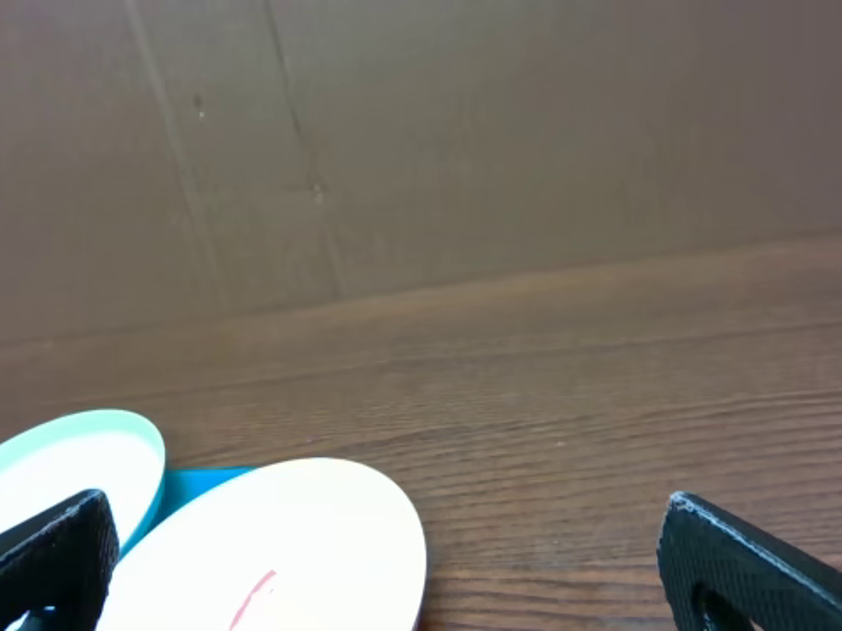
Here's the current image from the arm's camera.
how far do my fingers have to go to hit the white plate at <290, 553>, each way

5.3 cm left / 17.7 cm down / 15.6 cm forward

